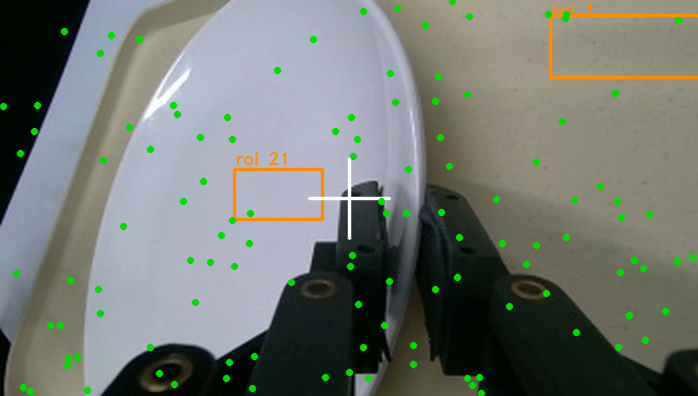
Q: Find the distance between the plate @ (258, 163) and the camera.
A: 0.18 m
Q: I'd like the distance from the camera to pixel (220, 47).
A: 0.20 m
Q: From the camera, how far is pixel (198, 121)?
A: 0.22 m
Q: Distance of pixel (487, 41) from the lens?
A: 0.13 m
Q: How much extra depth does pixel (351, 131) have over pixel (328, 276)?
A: 0.07 m
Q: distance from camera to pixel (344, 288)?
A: 0.07 m
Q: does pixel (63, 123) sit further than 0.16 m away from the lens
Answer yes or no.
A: yes
